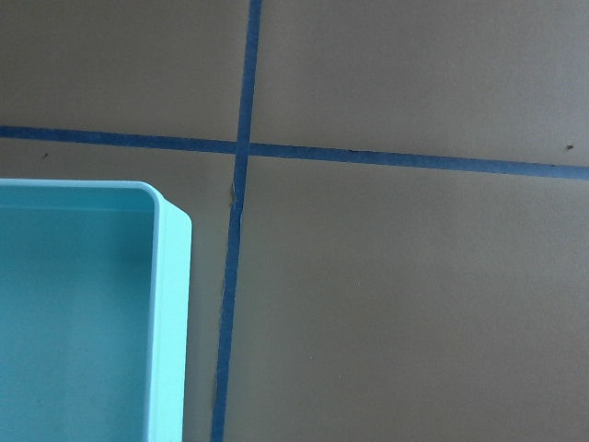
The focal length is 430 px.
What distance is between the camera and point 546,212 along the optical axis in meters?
0.342

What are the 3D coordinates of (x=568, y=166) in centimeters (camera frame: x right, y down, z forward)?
(22.1, -4.3, 34.4)

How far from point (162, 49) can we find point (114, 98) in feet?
0.188

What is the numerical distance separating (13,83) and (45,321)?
7.85 inches

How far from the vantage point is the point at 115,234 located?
0.340m

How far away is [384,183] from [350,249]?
0.196ft

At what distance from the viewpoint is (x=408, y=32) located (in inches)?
13.85

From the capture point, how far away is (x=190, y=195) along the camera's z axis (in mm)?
346

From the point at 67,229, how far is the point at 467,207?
321 millimetres

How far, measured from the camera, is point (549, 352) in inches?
13.22

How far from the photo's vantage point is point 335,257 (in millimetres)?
342

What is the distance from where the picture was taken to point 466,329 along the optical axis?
1.108ft

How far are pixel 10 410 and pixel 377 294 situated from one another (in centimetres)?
30.4

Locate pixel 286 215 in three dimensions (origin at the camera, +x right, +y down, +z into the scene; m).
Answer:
(-0.007, -0.004, 0.345)

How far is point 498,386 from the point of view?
13.19 inches

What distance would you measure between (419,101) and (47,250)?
0.324 meters

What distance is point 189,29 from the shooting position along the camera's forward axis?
0.355m

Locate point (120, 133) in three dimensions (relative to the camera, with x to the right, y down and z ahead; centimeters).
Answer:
(-14.5, -7.1, 35.0)
